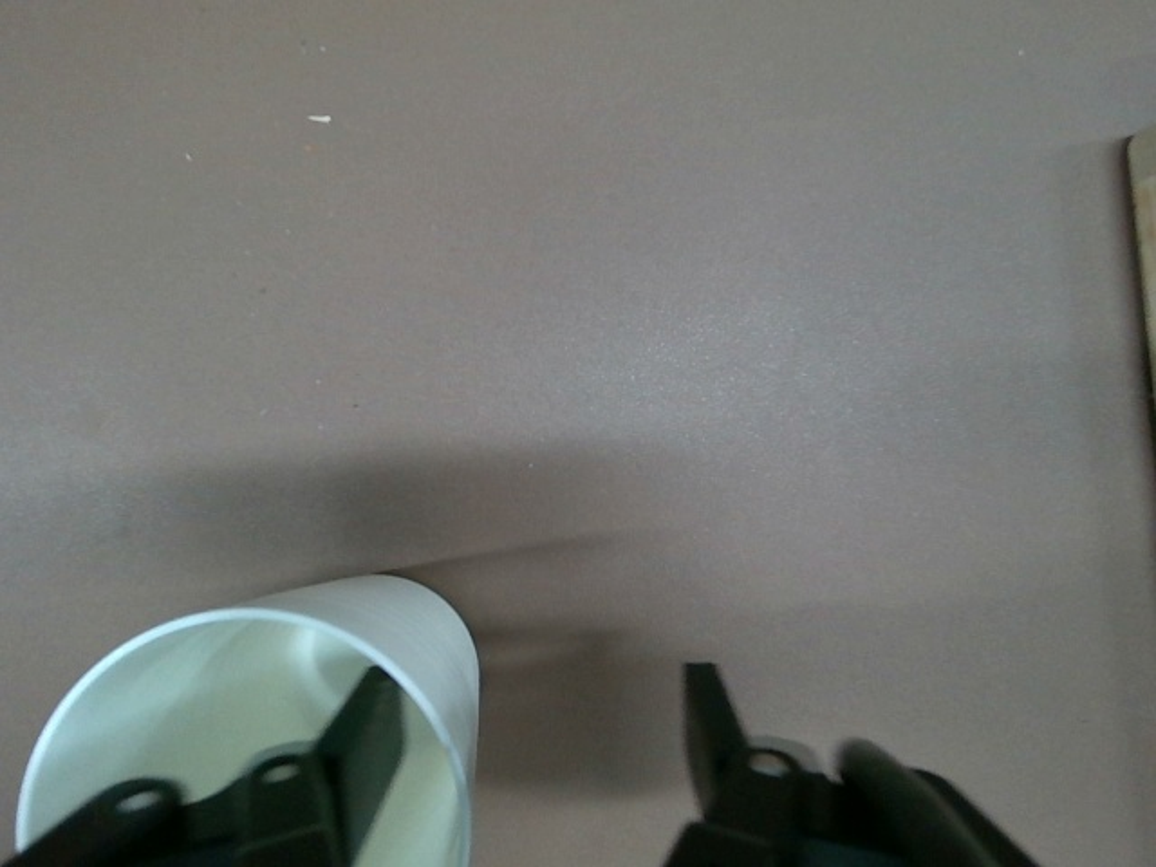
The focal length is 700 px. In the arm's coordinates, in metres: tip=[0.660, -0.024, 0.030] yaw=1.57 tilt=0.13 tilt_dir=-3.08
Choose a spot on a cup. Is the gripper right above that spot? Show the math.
Cup: pixel (223, 685)
Spot straight below the gripper: (543, 652)
Error right in the picture ≈ -0.078 m
Error up in the picture ≈ 0.000 m
Picture right, in the arm's axes = (cos(yaw), sin(yaw)) = (cos(1.57), sin(1.57)) = (0.001, 1.000)
Picture up, in the arm's axes = (-sin(yaw), cos(yaw)) = (-1.000, 0.001)
Move = error right · picture right + error up · picture up = -0.078 · (0.001, 1.000) + 0.000 · (-1.000, 0.001) = (0.000, -0.078) m
New position = tip + move = (0.660, -0.024) + (0.000, -0.078) = (0.660, -0.102) m
Length of the move = √(0.000² + (-0.078)²) = 0.078 m
Lined up (within 0.02 m)? 0.078 ≥ 0.02, so no
